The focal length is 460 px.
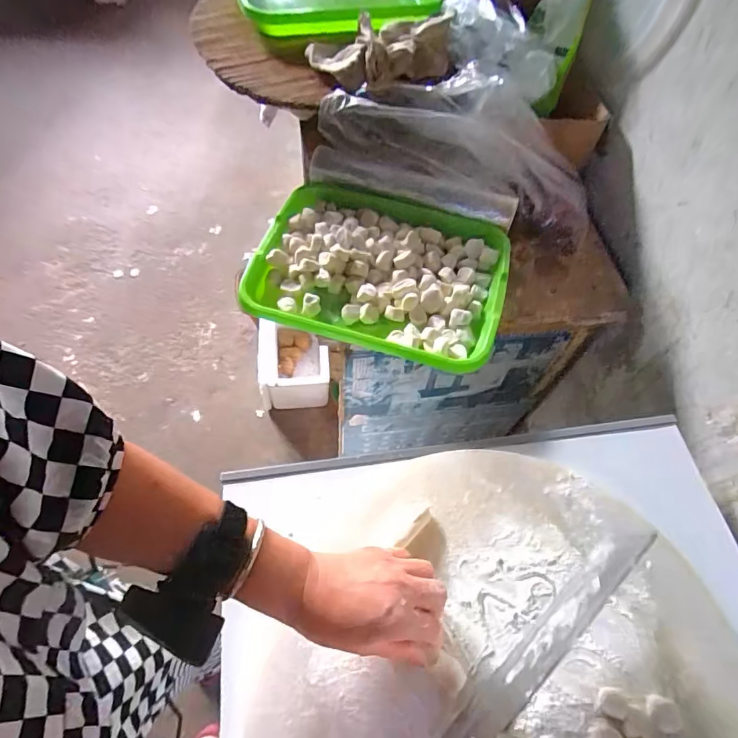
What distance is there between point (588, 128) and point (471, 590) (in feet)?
2.099

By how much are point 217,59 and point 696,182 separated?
64.7 centimetres

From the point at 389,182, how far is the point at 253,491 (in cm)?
45.6

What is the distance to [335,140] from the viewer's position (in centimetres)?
64.1

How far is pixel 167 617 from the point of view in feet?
1.033

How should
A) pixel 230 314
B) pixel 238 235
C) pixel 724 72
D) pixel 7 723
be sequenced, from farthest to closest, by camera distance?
pixel 238 235
pixel 230 314
pixel 724 72
pixel 7 723

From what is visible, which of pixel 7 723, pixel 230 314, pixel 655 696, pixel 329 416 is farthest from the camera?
pixel 230 314

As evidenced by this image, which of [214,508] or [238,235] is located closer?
[214,508]

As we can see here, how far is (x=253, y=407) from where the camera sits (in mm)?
1410

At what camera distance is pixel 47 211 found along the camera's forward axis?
5.896ft

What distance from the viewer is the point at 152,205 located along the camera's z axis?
1.808 m

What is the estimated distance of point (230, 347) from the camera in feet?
4.952

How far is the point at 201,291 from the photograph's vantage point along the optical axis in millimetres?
1602

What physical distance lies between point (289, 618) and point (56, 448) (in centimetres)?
20.4

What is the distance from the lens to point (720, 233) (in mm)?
513

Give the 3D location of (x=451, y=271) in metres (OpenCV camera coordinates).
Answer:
(0.108, -0.129, 0.603)

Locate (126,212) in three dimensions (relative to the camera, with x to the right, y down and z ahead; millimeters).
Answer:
(-958, -617, 1800)

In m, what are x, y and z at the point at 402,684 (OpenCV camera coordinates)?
(0.029, 0.271, 0.393)

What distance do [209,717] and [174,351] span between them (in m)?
1.004

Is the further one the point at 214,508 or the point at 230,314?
the point at 230,314

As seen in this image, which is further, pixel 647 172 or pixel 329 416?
pixel 329 416

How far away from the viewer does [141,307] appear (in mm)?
1560
